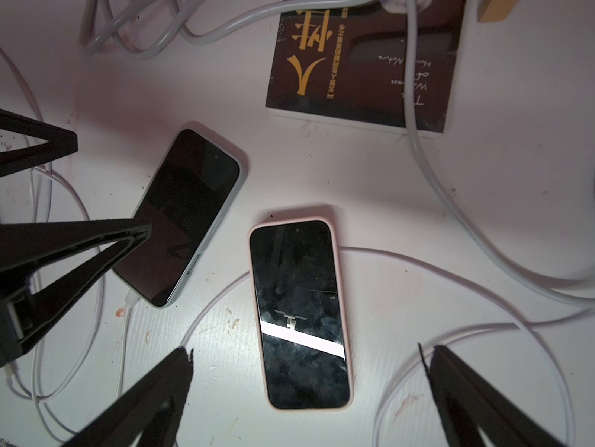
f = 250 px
Camera distance of the spot at (552, 177)?
around 18.8 cm

Depth estimate for the spot at (291, 142), please.
around 22.3 cm

Depth to the spot at (520, 251), please.
around 19.2 cm

What depth would a depth sensor at the camera report for the spot at (332, 66)?
around 20.3 cm

